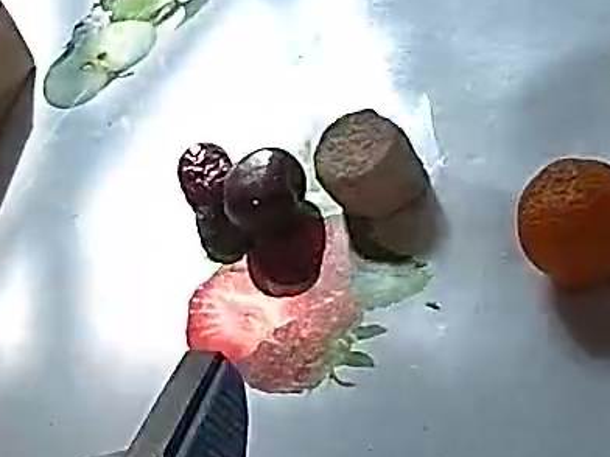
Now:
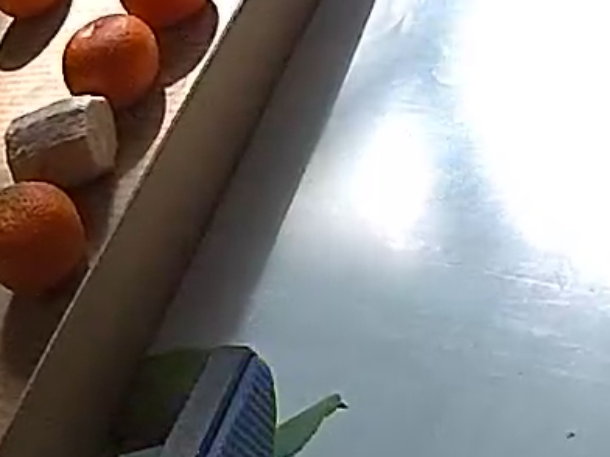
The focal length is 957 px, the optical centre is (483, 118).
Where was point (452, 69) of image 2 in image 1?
[65, 215]
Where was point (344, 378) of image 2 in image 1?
out of view
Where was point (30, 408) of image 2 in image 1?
out of view
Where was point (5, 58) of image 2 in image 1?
out of view
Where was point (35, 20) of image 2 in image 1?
out of view
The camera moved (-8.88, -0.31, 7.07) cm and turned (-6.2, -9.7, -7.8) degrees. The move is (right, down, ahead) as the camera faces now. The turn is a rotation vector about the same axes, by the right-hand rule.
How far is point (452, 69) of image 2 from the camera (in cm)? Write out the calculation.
Same point in image 1: (65, 215)
Lens distortion: too large to triangulate
Estimated depth ≈ 27.1 cm
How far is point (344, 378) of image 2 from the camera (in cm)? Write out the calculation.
Same point in image 1: out of view, so can't triangulate
Estimated depth ≈ 20.7 cm
